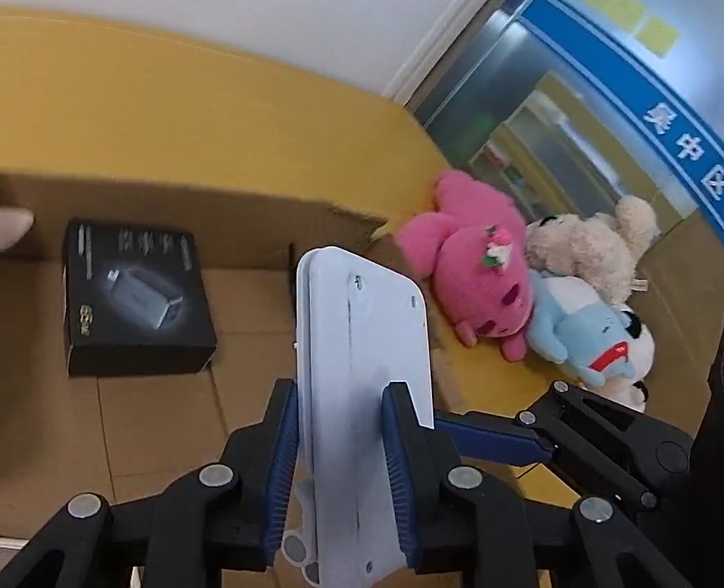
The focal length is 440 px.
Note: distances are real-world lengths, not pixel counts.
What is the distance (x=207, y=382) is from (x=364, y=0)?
719 mm

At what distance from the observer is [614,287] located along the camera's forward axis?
1.888 feet

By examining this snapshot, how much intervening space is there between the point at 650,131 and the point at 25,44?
0.966 m

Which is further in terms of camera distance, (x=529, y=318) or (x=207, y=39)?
(x=207, y=39)

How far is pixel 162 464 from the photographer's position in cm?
23.9

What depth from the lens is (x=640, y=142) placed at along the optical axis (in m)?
0.623

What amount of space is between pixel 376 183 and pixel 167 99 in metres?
0.312

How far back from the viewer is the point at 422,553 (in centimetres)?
6.5

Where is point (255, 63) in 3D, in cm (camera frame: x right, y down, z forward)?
(-17.8, -39.1, 65.5)

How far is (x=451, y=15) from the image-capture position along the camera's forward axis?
76.3 centimetres

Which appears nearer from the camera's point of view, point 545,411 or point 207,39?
point 545,411

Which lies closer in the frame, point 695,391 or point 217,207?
point 217,207

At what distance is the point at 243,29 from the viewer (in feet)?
2.080

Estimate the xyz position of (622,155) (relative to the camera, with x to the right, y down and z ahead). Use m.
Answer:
(0.467, -0.241, 0.654)

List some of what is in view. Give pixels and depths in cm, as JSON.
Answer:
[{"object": "yellow table", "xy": [196, 98], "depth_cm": 49.7}, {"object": "open cardboard box", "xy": [168, 425], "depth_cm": 25.6}, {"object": "black carton", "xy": [136, 297], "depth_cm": 24.8}, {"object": "beige plush", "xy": [587, 240], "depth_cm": 53.1}, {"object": "blue-white plush", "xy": [594, 332], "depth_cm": 50.2}, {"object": "pink plush", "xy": [473, 268], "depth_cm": 46.8}]

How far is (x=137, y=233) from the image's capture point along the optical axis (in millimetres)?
274

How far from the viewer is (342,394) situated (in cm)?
11.1

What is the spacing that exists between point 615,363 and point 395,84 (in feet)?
2.360
